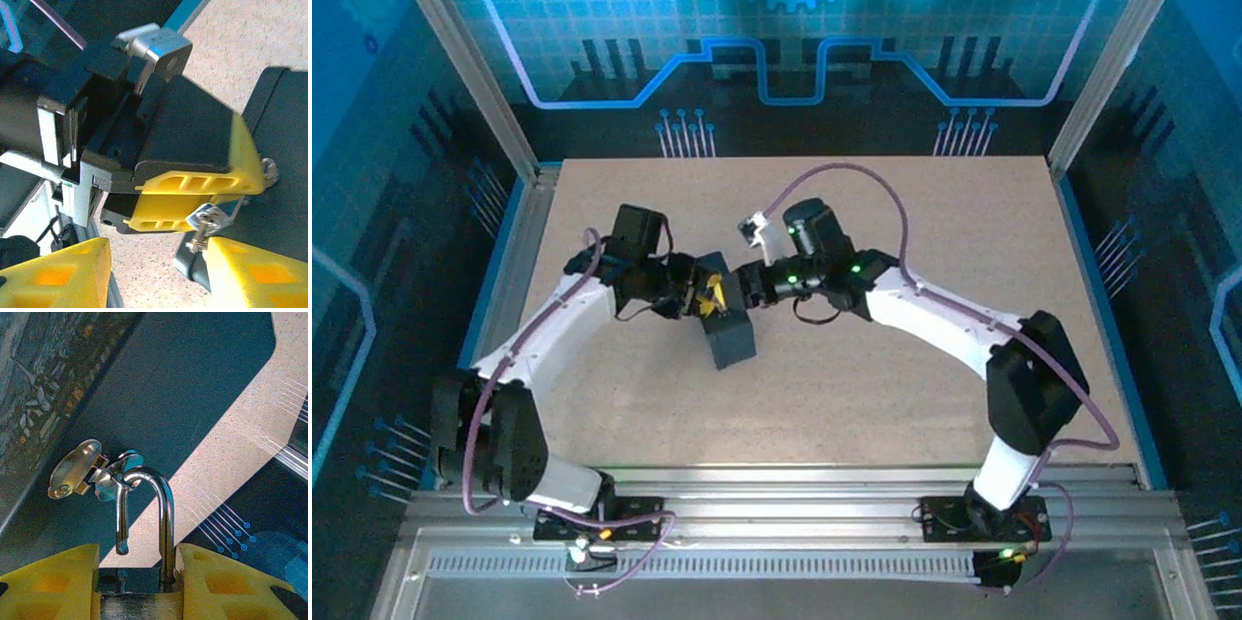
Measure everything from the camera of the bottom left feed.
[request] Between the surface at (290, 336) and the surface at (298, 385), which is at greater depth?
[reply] the surface at (298, 385)
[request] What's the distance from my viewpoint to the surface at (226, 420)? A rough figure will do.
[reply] 431 mm
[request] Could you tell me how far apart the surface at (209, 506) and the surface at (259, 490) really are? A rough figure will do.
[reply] 210 mm
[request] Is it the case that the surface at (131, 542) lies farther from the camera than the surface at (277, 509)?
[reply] no
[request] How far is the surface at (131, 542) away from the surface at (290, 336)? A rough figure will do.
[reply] 442 mm
